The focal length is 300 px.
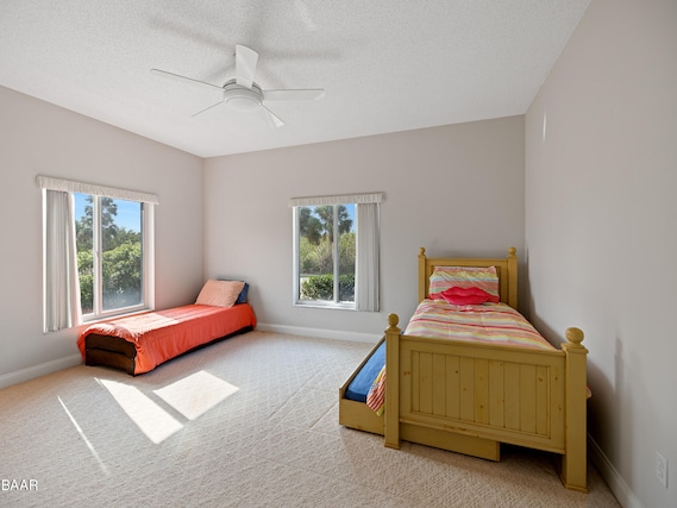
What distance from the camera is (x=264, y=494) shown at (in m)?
1.51

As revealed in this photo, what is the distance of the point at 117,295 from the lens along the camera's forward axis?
12.0 ft

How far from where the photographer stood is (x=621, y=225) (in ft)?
5.14

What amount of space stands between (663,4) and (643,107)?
37 centimetres

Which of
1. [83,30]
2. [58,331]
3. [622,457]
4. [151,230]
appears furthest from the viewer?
[151,230]

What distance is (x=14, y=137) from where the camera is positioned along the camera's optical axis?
2.63 m

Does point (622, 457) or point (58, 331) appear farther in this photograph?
point (58, 331)

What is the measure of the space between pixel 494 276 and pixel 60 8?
13.1 feet

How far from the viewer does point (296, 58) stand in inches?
89.7

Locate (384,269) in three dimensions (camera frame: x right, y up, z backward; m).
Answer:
(0.58, -0.20, -3.88)

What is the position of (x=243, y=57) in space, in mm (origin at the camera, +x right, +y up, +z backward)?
(-610, 1245, -1894)

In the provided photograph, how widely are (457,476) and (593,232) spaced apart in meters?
1.59

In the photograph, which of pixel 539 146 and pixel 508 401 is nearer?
pixel 508 401

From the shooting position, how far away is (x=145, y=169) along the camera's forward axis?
12.6 ft

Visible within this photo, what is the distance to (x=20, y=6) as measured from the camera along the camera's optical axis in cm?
171

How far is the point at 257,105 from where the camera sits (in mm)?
2413

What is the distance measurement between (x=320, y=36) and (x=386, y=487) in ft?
9.01

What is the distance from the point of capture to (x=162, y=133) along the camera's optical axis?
3713mm

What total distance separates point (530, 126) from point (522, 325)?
82.8 inches

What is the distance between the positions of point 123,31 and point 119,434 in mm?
2685

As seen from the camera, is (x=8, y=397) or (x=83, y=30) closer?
(x=83, y=30)

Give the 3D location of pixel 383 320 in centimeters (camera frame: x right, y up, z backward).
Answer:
(56, -85, -389)

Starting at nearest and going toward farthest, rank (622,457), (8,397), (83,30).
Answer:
(622,457) → (83,30) → (8,397)
